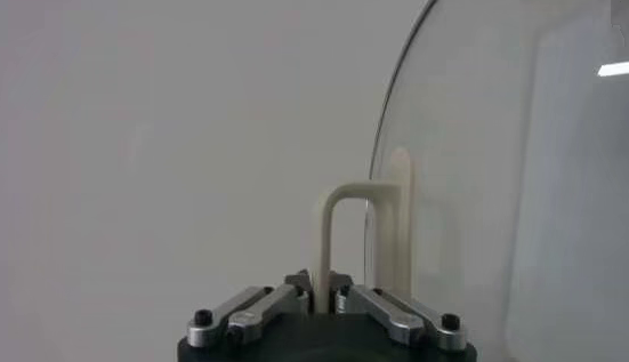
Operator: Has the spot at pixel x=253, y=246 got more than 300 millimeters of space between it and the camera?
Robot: yes
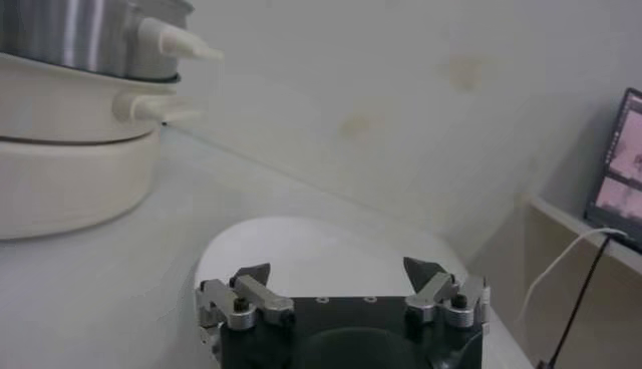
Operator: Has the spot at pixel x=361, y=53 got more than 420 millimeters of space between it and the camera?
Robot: yes
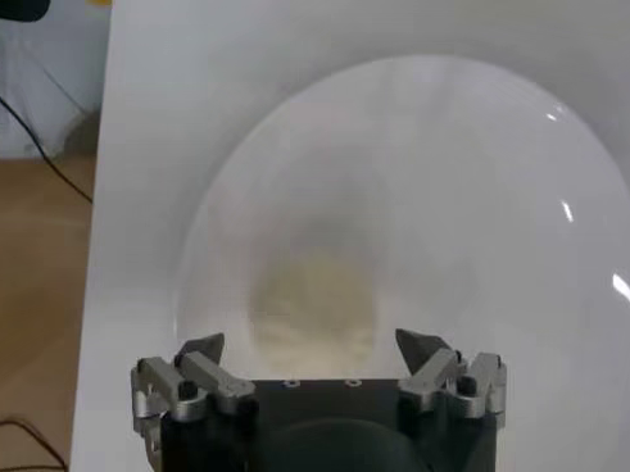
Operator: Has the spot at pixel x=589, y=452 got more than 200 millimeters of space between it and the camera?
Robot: yes
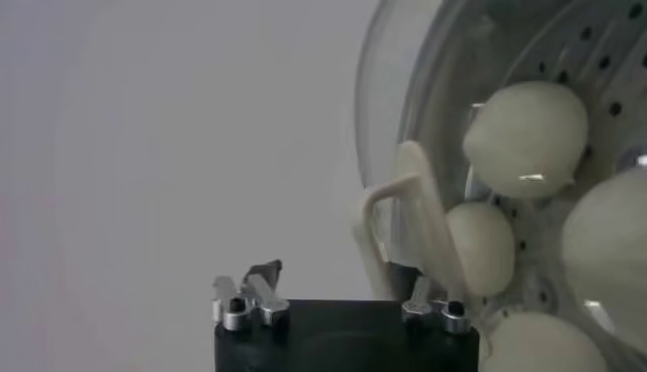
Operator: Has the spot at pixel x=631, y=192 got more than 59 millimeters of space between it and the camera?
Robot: yes
